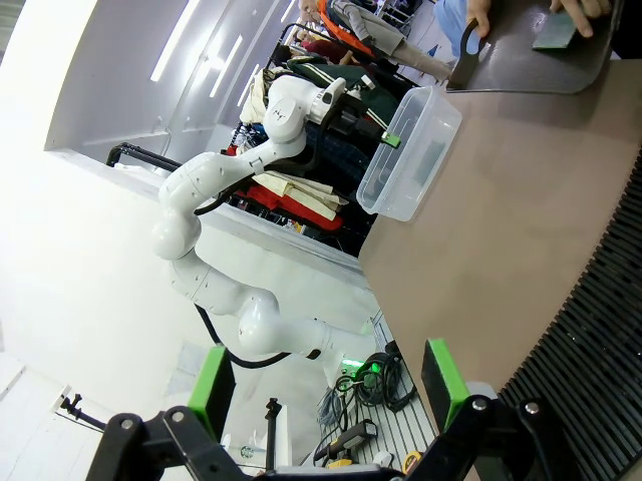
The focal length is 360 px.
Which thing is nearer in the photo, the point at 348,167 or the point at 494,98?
the point at 494,98

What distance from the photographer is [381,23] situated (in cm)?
287.5

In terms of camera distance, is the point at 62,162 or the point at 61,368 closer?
the point at 62,162

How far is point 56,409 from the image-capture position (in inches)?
21.43

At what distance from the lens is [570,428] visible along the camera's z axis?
0.813 feet

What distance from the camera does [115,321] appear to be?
2.10m

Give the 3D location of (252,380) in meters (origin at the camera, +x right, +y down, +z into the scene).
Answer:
(-0.464, 0.874, 2.279)

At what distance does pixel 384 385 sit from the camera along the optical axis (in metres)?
0.84

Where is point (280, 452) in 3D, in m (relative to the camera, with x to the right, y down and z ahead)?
(-0.143, 0.700, 1.107)

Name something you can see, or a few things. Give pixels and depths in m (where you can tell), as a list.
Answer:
- tray [543,61]
- box [411,150]: 0.744 m
- rack [601,332]: 0.265 m

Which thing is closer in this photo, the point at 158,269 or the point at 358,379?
the point at 358,379

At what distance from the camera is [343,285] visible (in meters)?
2.12

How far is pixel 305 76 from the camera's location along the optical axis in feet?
5.88

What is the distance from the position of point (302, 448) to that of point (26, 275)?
242.0 cm

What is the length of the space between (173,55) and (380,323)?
3.28m

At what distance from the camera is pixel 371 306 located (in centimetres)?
218.1

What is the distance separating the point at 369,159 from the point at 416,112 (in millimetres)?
1083

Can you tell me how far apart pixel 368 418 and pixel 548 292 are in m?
0.65
